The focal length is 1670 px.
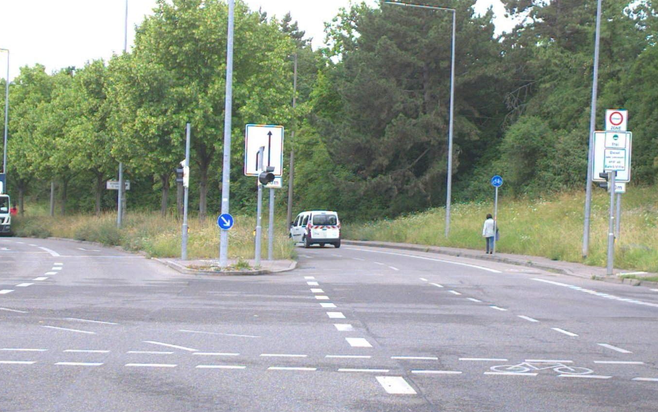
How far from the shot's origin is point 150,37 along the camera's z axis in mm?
71857

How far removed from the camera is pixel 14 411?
1231cm

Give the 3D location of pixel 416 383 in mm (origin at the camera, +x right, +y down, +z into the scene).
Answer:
(789, 1575, 14984)

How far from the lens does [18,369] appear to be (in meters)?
15.7

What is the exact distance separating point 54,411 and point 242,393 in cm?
203

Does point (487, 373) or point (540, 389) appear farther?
point (487, 373)

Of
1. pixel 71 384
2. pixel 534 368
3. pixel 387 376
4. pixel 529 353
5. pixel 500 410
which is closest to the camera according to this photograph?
pixel 500 410

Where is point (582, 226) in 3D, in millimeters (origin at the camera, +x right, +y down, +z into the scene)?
(9548, 786, 63408)

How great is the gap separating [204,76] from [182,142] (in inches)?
112

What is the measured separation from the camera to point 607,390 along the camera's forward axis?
14.6 meters

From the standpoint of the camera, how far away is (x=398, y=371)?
16.2 meters

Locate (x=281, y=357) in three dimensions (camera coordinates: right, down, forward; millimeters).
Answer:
(-508, 1594, 17750)

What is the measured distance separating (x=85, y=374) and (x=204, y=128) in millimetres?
46269

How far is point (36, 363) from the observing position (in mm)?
16410

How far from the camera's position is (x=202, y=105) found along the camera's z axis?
61.5m

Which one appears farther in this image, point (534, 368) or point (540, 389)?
point (534, 368)

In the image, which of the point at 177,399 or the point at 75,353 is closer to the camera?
the point at 177,399

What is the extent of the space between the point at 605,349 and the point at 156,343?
17.4 feet

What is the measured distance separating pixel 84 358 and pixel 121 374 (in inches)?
72.6

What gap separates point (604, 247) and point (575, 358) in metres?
38.8

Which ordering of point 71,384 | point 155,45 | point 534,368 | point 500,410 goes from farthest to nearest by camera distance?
point 155,45 > point 534,368 > point 71,384 > point 500,410

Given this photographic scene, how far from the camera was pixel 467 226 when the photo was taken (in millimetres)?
79202

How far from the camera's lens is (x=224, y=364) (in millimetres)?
16804
